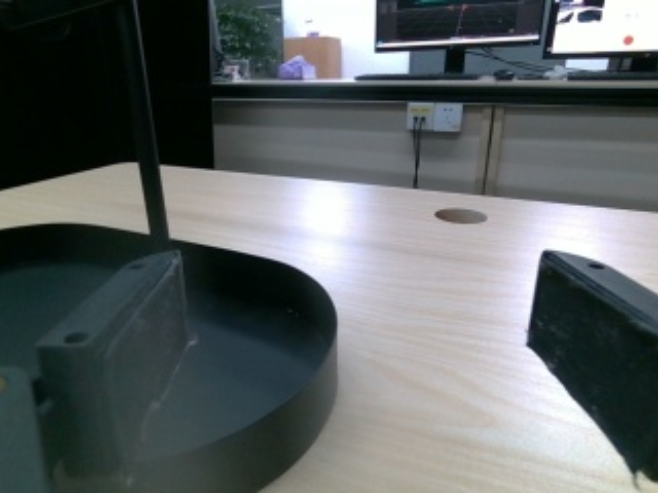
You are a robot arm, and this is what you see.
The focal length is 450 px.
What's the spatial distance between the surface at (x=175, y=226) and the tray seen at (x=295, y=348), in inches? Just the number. 9.6
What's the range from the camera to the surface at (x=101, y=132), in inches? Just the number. 42.2
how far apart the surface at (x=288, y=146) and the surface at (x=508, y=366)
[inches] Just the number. 61.8
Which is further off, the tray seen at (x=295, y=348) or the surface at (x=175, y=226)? surface at (x=175, y=226)
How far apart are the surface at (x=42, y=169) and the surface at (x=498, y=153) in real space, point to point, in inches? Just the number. 48.8
